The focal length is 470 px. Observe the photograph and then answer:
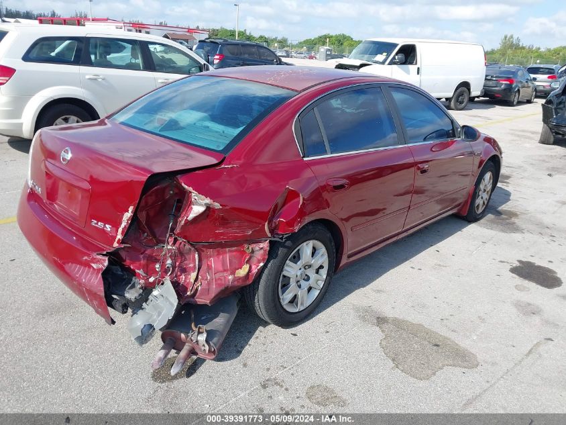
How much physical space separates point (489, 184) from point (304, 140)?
3.34 m

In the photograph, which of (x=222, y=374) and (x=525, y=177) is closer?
(x=222, y=374)

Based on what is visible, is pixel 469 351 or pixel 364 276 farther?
pixel 364 276

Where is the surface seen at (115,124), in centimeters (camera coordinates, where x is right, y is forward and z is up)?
(-121, 343, 63)

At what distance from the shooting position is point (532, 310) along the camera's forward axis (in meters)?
3.75

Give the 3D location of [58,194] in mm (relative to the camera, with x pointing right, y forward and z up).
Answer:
(-1332, 2813, 107)

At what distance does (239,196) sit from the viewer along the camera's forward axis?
2658mm

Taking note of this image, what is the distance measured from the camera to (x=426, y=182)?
417 cm

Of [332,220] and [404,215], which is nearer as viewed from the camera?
[332,220]

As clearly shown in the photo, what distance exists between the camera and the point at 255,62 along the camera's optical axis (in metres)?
16.5

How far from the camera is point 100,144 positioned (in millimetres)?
2831

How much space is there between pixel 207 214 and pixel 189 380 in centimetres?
96

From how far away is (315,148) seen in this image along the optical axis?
3.21 m

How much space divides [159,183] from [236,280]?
697 mm

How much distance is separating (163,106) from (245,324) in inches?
67.7

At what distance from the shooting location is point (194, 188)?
253 centimetres

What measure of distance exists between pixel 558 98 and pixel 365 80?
8.14 metres

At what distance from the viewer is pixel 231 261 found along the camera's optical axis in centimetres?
273

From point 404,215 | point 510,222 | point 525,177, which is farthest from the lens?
point 525,177

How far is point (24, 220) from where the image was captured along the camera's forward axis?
10.1 ft

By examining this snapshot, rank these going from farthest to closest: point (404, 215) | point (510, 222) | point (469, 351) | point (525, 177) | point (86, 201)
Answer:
point (525, 177), point (510, 222), point (404, 215), point (469, 351), point (86, 201)

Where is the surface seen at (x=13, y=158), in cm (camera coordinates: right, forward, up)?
(-381, 673, 76)

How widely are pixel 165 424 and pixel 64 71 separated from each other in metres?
5.93
